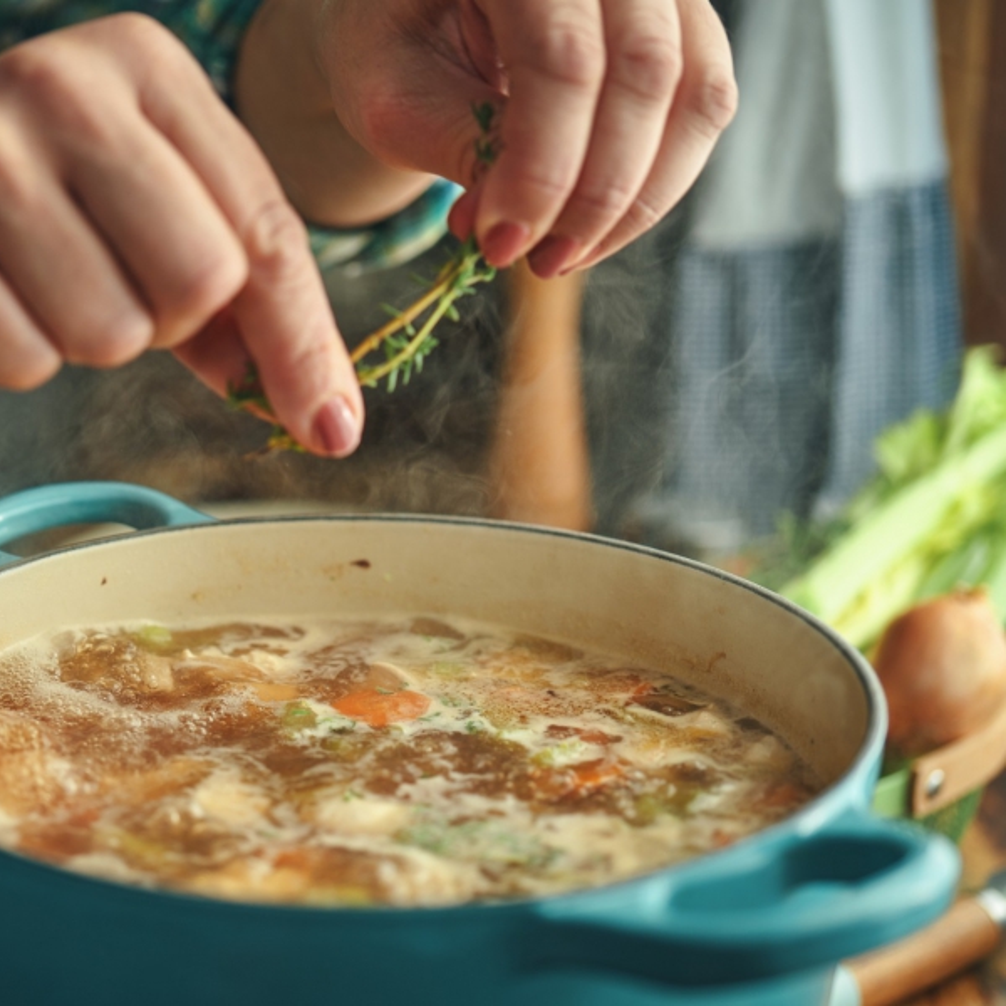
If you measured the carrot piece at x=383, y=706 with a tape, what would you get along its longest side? 0.027 m
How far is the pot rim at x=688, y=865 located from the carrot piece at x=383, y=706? 0.156 m
